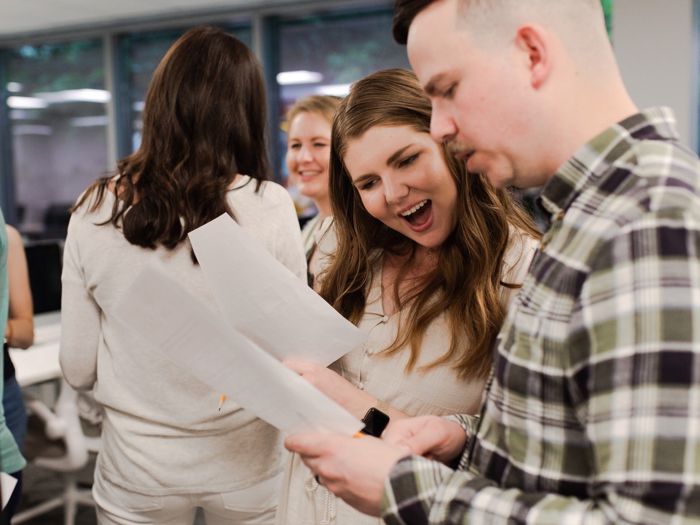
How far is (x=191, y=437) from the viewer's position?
145 cm

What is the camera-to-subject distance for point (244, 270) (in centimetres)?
101

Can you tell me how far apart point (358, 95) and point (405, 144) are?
0.13 metres

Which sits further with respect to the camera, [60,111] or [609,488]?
[60,111]

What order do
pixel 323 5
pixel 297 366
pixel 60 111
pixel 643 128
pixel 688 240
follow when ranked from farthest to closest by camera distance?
pixel 60 111
pixel 323 5
pixel 297 366
pixel 643 128
pixel 688 240

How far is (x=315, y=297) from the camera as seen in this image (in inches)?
40.3

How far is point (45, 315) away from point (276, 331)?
264 cm

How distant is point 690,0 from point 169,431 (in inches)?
172

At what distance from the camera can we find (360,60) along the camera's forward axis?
6275 millimetres

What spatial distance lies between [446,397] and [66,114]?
24.3ft

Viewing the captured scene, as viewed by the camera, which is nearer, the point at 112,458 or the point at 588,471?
the point at 588,471

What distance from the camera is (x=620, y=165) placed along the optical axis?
0.68m

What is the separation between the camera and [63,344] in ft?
4.90

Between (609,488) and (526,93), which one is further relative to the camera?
(526,93)

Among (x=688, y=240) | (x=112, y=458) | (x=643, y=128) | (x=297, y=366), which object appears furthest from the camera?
(x=112, y=458)

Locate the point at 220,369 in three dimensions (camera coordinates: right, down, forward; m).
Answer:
(-0.15, 0.12, 0.78)

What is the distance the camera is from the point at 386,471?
0.72 metres

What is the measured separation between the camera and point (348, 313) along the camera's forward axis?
4.27 feet

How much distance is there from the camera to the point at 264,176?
1.56 meters

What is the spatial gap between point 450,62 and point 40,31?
24.9ft

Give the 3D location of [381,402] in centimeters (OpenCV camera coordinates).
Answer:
(5, 23, 117)

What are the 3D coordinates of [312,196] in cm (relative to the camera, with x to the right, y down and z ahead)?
(-14, -25, 264)

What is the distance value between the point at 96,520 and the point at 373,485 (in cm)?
276
